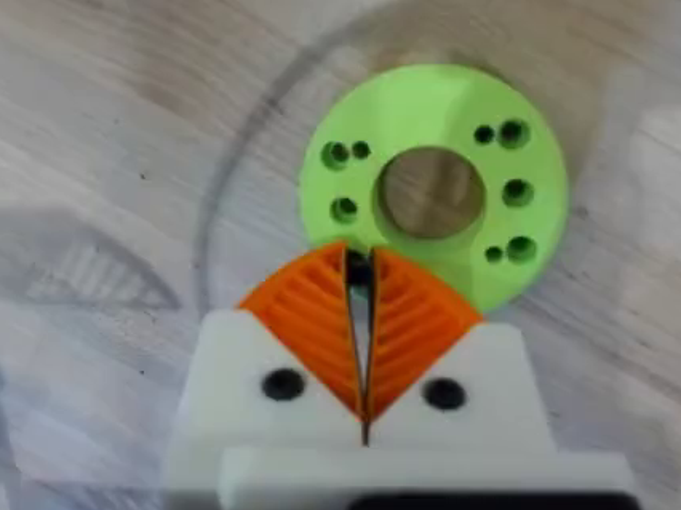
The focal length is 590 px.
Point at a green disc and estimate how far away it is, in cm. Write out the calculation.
Location: (426, 106)
Endpoints: (319, 127), (563, 222)
Size in the image = sqrt((563 - 319)**2 + (222 - 127)**2) = 262 px
Real size ~ 8.3 cm
Distance = focal length * real size / size in the image = 590 * 8.3 / 262 = 18.7 cm
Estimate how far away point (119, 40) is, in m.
0.217
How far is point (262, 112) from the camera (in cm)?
21.6
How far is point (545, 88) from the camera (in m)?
0.198
